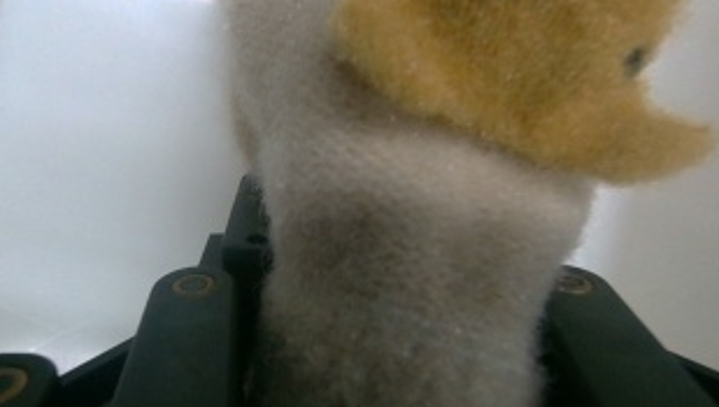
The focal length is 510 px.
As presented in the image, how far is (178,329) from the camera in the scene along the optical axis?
0.214 ft

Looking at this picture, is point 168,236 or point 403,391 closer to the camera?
point 403,391

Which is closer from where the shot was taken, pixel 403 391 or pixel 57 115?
pixel 403 391

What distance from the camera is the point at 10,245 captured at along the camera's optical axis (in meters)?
0.112

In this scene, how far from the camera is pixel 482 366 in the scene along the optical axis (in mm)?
62

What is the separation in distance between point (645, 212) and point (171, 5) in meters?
0.163

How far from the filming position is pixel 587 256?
171 mm

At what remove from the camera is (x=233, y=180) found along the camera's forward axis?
131 mm

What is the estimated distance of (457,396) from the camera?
6.2cm

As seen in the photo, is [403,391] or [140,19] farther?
[140,19]

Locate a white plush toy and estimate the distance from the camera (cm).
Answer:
(426, 324), 6.2 cm

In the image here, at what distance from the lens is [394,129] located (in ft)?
0.206

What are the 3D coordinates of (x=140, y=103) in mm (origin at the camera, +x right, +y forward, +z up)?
(-55, 123, 25)

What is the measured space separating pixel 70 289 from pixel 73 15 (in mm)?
67

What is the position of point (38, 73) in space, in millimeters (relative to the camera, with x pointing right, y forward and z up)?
(-76, 114, 31)

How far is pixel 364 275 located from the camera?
2.49 inches

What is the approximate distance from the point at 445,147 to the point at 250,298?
0.126 feet
